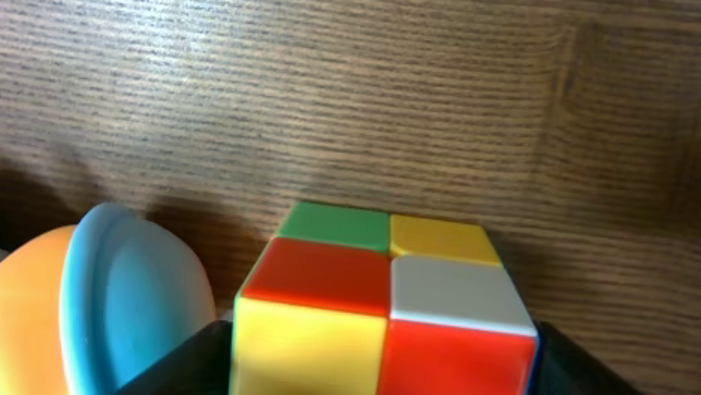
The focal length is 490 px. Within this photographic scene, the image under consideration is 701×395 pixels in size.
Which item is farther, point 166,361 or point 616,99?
point 616,99

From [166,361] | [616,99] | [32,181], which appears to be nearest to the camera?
[166,361]

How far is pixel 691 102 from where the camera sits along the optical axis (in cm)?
11.1

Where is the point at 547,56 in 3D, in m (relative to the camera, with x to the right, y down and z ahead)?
(0.047, -0.034, 0.112)

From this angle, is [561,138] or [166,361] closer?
[166,361]

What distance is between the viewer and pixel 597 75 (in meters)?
0.112

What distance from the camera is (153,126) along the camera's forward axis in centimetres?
12.6

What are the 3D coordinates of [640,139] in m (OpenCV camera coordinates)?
(0.072, -0.014, 0.115)

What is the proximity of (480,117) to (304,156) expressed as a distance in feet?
0.149

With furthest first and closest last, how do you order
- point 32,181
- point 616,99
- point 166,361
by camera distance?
point 32,181 > point 616,99 > point 166,361

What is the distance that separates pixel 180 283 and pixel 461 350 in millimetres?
62

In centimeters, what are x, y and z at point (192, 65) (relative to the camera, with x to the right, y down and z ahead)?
(-3.9, -3.3, 12.1)

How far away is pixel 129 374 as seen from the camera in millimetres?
95

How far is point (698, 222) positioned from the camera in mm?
119

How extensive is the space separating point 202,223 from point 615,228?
109mm

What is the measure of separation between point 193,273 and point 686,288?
127mm

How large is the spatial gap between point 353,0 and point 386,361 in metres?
0.080

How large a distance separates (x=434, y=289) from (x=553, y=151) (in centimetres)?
5.5

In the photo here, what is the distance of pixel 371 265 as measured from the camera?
0.095 metres

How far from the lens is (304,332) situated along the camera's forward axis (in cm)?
8.0

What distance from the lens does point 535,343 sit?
78mm

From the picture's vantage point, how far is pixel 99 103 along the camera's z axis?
0.413 ft
